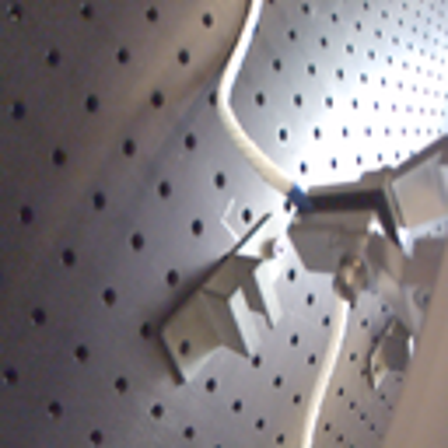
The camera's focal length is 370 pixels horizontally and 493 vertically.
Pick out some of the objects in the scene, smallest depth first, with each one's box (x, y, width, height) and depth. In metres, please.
1. grey metal bracket: [161, 217, 126, 165], 0.192 m
2. grey metal bracket: [368, 318, 45, 70], 0.318 m

